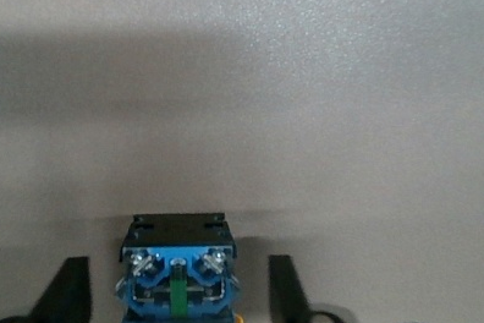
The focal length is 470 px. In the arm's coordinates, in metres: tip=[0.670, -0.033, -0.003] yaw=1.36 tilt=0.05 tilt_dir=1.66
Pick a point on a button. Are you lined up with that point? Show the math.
Button: at (179, 300)
Spot straight below the gripper: (178, 277)
Offset right in the picture ≈ 0.001 m
Offset up in the picture ≈ 0.005 m (measured parallel to the ground, though from here the point appears below the landing spot)
Picture right, in the arm's axes = (cos(yaw), sin(yaw)) = (cos(1.36), sin(1.36)) = (0.209, 0.978)
Picture up, in the arm's axes = (-sin(yaw), cos(yaw)) = (-0.978, 0.209)
Move = offset right × picture right + offset up × picture up = 0.001 × (0.209, 0.978) + 0.005 × (-0.978, 0.209) = (-0.005, 0.002) m
Goal = tip + move = (0.670, -0.033) + (-0.005, 0.002) = (0.665, -0.031) m
Length of the move = √((-0.005)² + 0.002²) = 0.005 m
Lined up (within 0.02 m)? 0.005 < 0.02, so yes
